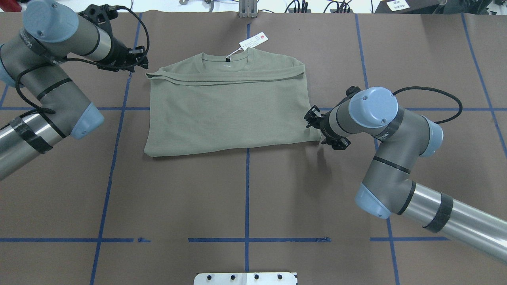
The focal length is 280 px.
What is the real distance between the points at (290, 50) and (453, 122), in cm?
58.2
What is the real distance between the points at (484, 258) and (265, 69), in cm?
83.9
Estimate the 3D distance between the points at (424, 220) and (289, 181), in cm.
36.7
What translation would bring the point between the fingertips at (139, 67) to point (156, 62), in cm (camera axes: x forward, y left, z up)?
14.2, 0.2, 5.6
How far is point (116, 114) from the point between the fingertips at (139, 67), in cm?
18.2
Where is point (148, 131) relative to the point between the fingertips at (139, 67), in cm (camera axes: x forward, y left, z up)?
4.3, -1.0, -18.7
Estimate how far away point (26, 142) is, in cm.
51.8
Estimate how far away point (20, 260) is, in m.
0.73
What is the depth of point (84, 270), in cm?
72.5
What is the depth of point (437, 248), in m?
0.76
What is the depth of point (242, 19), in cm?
102.4
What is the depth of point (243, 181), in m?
0.82
